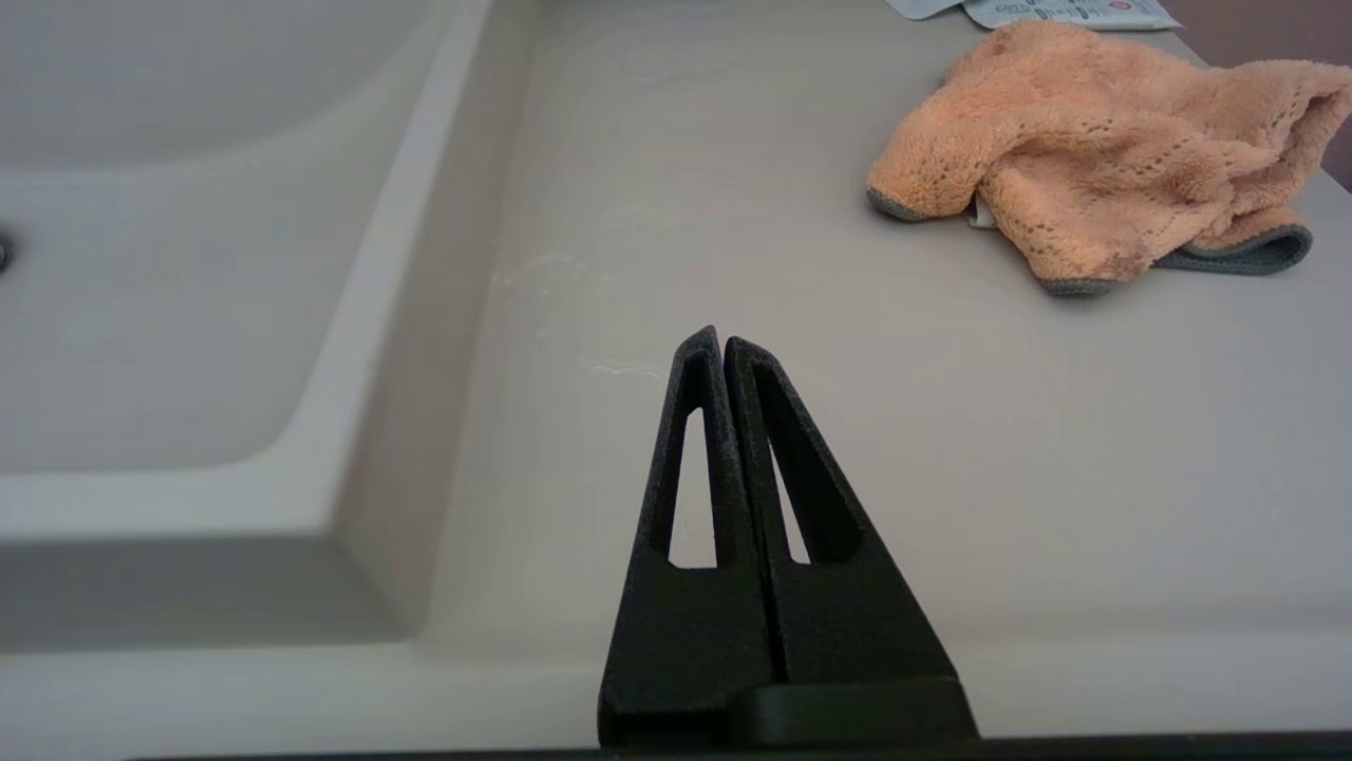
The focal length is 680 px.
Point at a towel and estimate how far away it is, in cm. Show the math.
Pixel: (1097, 158)
Endpoints: (894, 134), (1294, 195)
Span in pixels = sqrt((1294 - 894)**2 + (195 - 134)**2) = 405 px
Physical span ~ 15.2 cm
Distance = focal length * physical span / span in pixels = 680 * 15.2 / 405 = 25.5 cm
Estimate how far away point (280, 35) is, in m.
0.323
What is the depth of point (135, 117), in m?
0.351
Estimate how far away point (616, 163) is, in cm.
29.7
